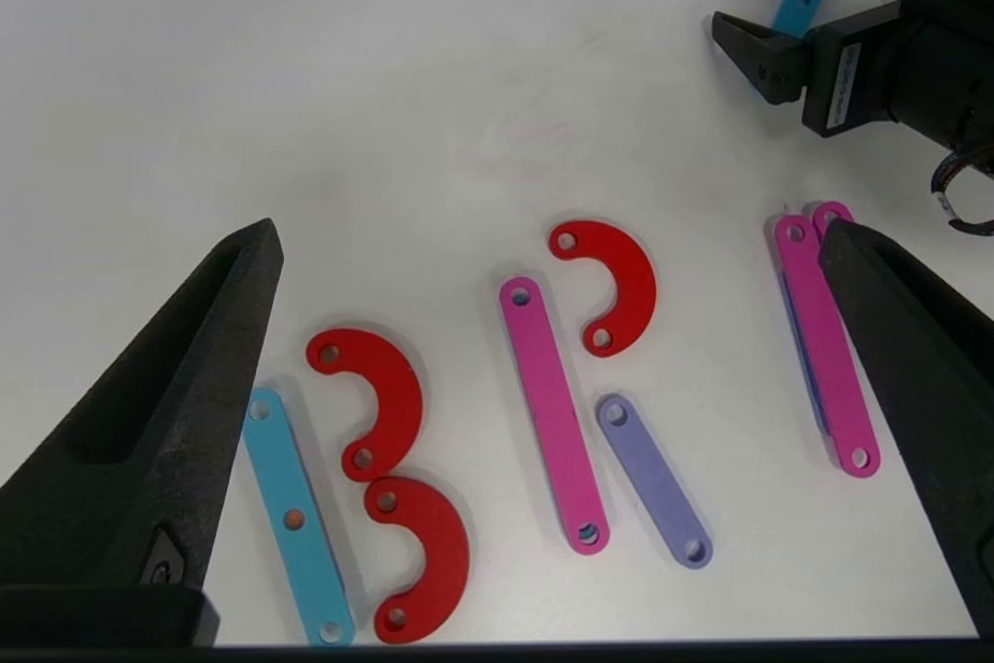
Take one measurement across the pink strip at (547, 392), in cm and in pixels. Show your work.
Real span ≈ 13.3 cm
Endpoints: (514, 277), (593, 554)
Span in pixels = √((593 − 514)² + (554 − 277)²) = 288 px
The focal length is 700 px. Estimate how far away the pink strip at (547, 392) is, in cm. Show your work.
Depth = focal length × real span ÷ span in pixels = 700 × 13.3 ÷ 288 = 32.3 cm
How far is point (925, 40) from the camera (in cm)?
28.6
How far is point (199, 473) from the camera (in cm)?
8.8
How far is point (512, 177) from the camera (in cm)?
35.3
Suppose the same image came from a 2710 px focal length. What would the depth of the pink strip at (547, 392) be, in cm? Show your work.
Depth = focal length × real span ÷ span in pixels = 2710 × 13.3 ÷ 288 = 125.1 cm
